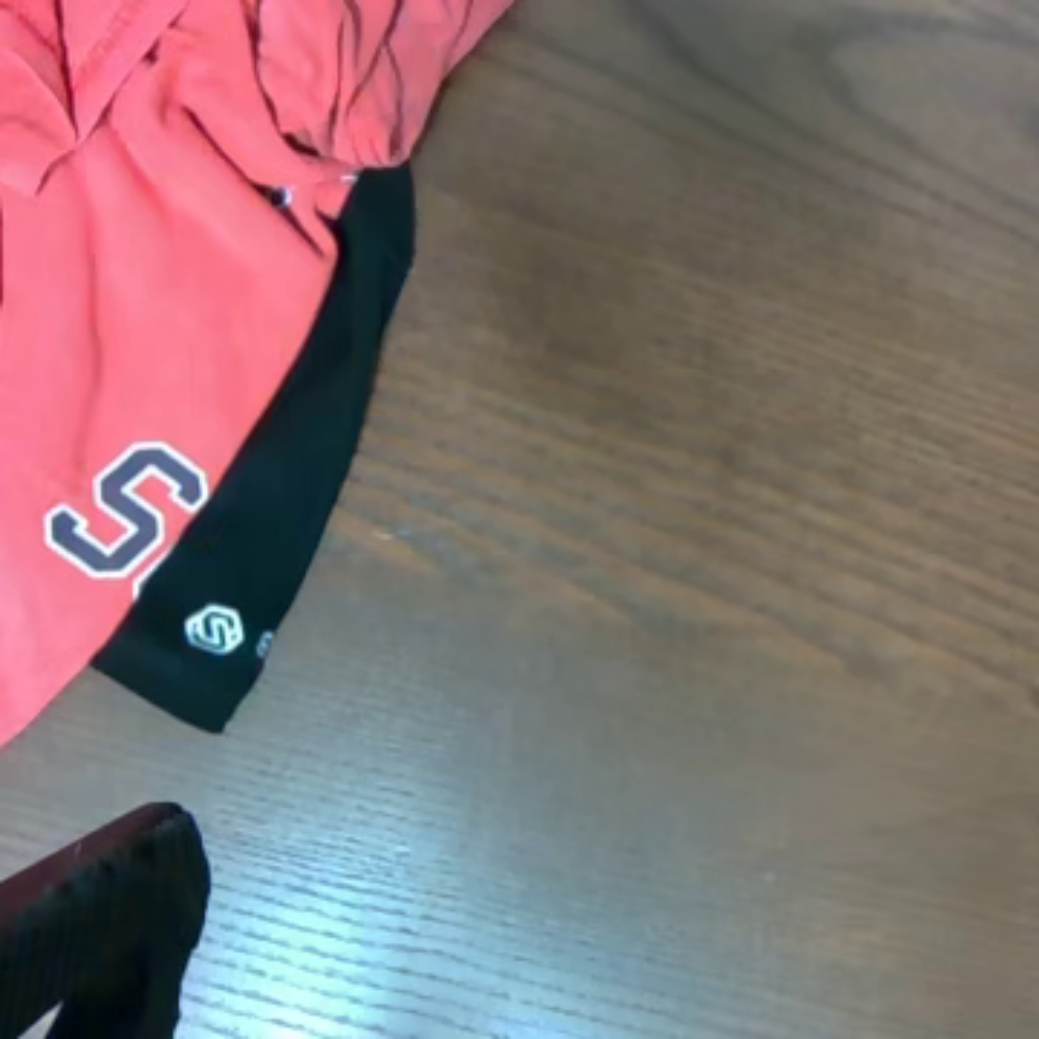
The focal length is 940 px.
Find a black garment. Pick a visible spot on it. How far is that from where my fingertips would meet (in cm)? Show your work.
Where the fingertips would meet: at (639, 852), depth ≈ 9.5 cm
Black garment: at (189, 645), depth ≈ 32.4 cm
Ahead = object depth − fingertip depth = 32.4 − 9.5 = 22.9 cm
Right of the fingertips ≈ -15.9 cm
Down from the fingertips ≈ 0.9 cm
Distance = √(ahead² + right² + down²) = √(22.9² + (-15.9)² + 0.9²) = 27.9 cm
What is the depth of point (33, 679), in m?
0.314
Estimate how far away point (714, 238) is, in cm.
37.8
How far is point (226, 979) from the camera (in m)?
0.325
